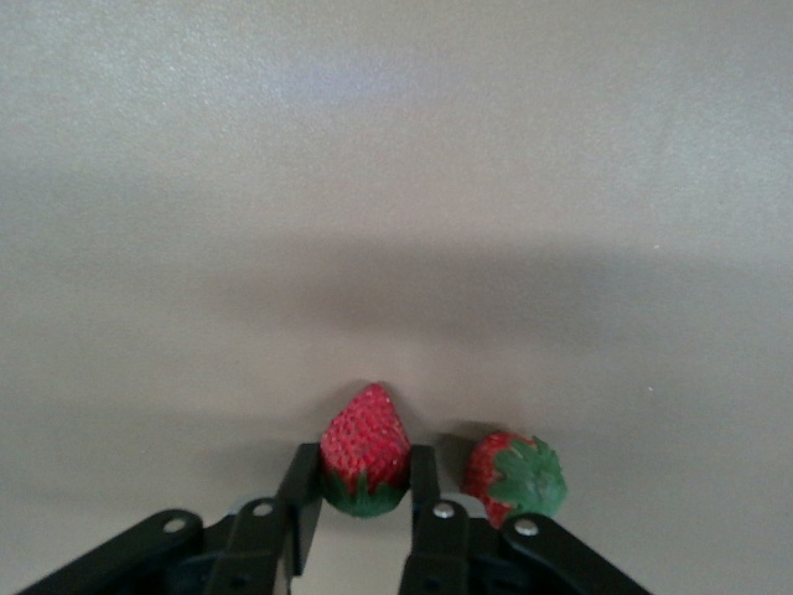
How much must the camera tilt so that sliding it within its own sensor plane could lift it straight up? 76°
